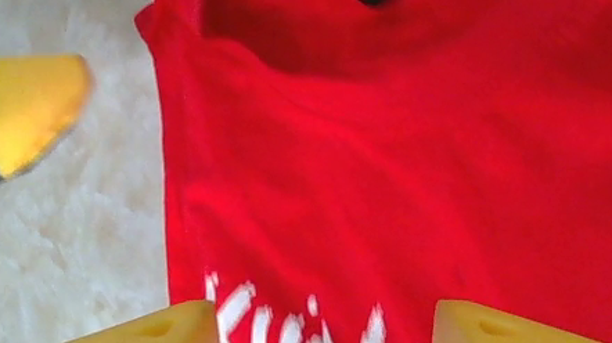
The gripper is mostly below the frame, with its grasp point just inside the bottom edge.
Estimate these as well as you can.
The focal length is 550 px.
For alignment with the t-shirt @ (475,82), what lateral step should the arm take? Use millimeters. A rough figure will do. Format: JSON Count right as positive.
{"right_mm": 51}
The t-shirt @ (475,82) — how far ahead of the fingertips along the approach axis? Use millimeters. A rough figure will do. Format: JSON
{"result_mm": 100}
